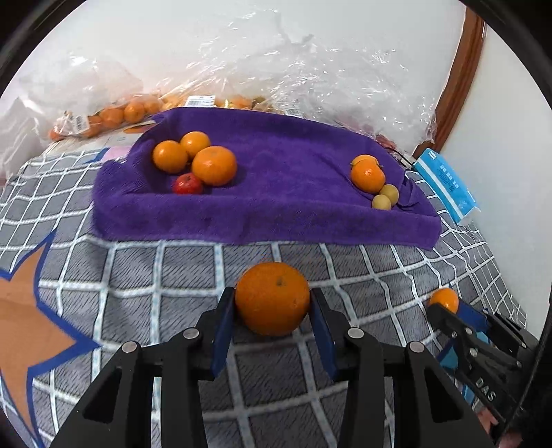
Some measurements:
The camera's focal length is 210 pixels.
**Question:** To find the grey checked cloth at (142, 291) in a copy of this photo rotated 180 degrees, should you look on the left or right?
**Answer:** right

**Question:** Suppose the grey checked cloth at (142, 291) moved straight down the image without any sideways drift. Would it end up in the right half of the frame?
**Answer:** no

